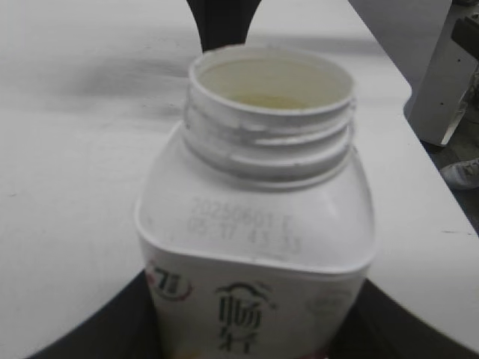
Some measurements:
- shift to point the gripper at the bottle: 0.006 m to the left, then 0.029 m up
